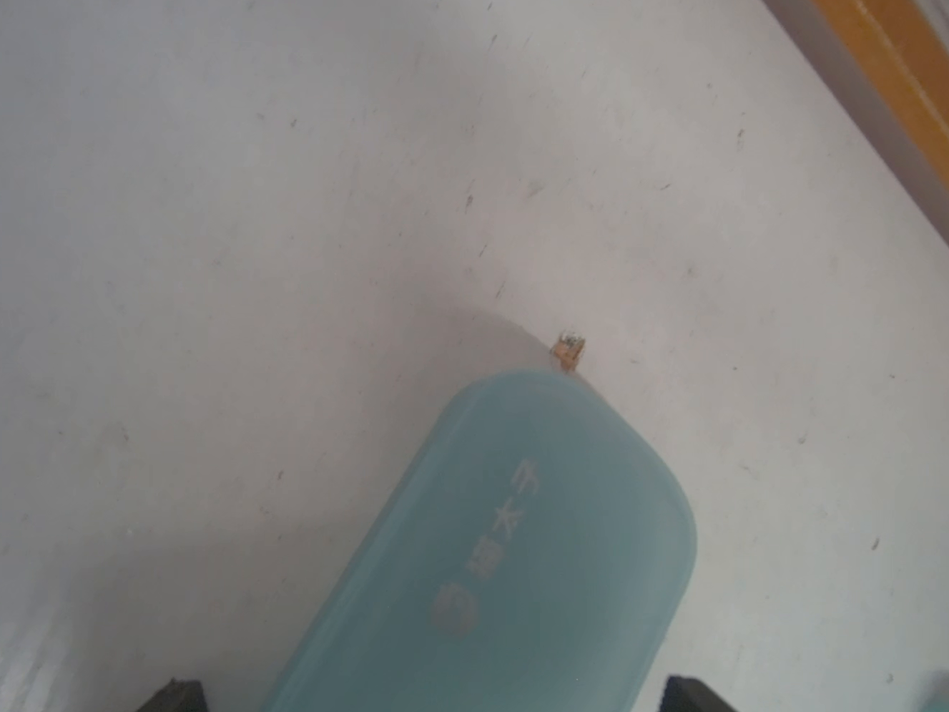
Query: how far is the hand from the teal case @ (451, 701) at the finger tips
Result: 2.2 cm
